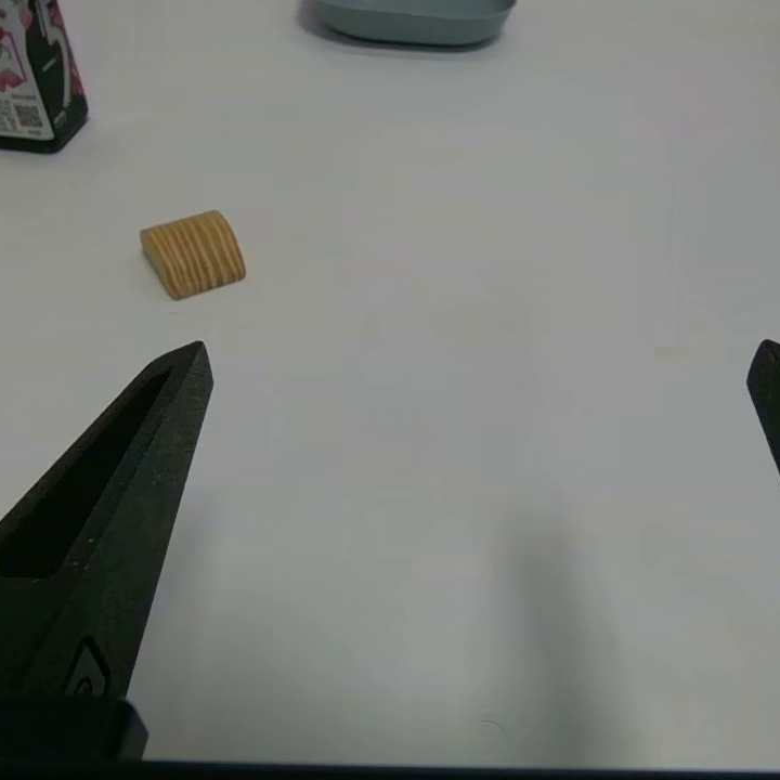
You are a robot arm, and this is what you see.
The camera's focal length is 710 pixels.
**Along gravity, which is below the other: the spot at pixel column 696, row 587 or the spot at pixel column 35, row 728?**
the spot at pixel column 696, row 587

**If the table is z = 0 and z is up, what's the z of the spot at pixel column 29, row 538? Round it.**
approx. 0.11 metres

